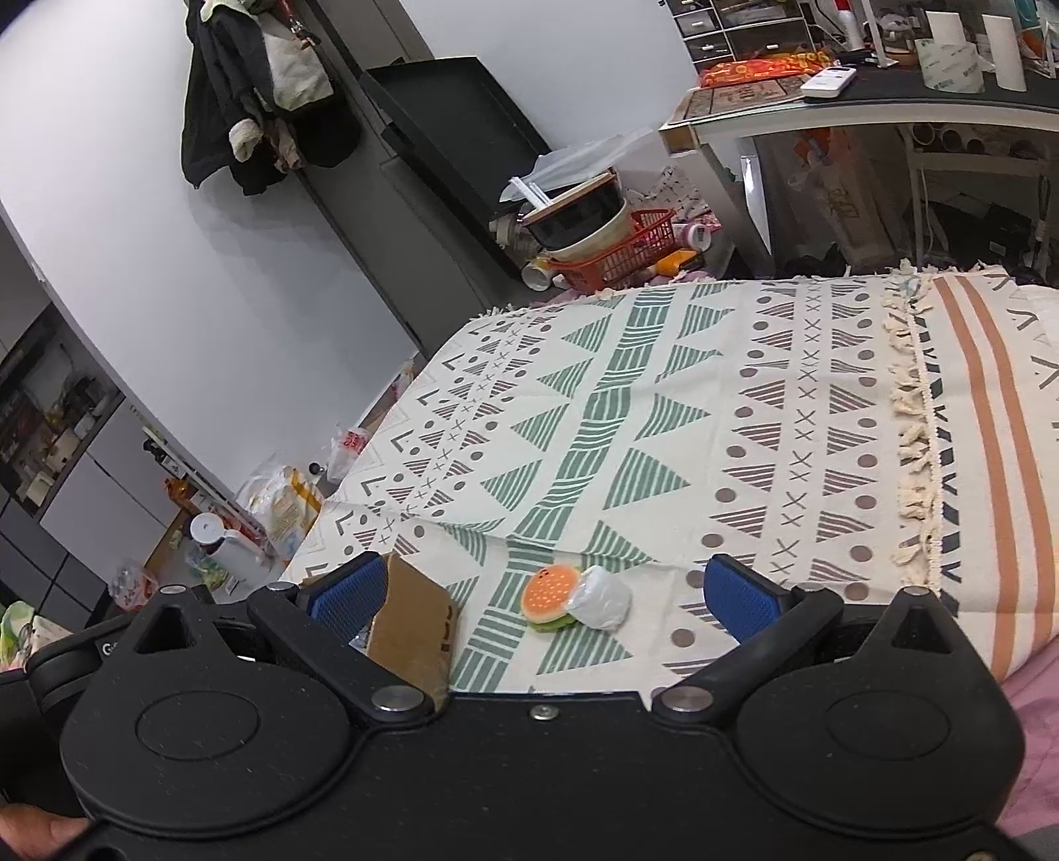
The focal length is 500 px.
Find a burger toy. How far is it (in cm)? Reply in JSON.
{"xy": [553, 597], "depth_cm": 37.2}
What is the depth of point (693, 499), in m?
0.405
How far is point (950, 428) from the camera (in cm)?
31.3
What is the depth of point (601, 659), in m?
0.346
